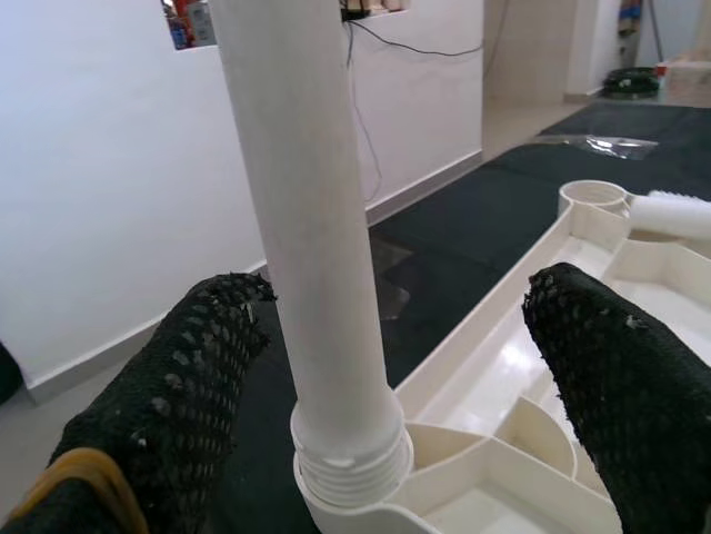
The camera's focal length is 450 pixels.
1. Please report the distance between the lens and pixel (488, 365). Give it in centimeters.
33.8 cm.
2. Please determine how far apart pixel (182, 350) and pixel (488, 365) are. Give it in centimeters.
30.3 cm.
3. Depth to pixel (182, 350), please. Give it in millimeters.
70 mm.
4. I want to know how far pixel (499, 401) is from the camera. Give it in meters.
0.313 m.
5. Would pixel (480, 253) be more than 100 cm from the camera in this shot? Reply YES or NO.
NO.
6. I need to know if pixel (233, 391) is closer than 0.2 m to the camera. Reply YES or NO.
YES.
